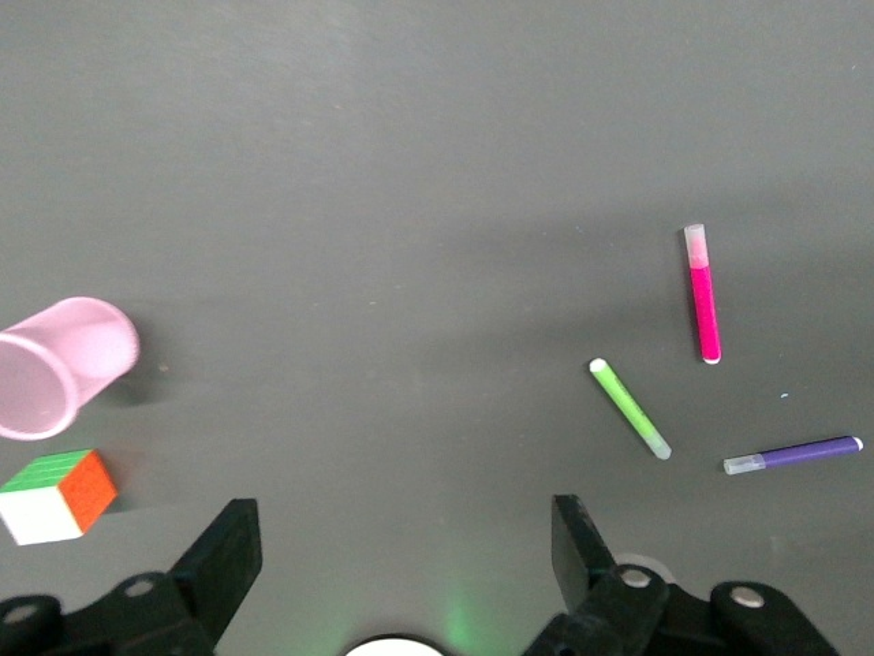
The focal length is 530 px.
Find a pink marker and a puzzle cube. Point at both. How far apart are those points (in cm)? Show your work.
Pink marker: pixel (697, 245), depth: about 44.2 cm
Puzzle cube: pixel (59, 495), depth: about 48.2 cm
Difference in the image plane: about 60.8 cm
Depth difference = 48.2 - 44.2 = 4.0 cm
Total distance = sqrt(difference in the image plane^2 + depth difference^2) = sqrt(60.8^2 + 4.0^2) = 60.9 cm
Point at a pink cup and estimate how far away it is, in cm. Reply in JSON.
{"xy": [74, 347], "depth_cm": 41.2}
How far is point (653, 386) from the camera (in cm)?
50.1
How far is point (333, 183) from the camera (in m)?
0.43
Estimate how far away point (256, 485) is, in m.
0.55
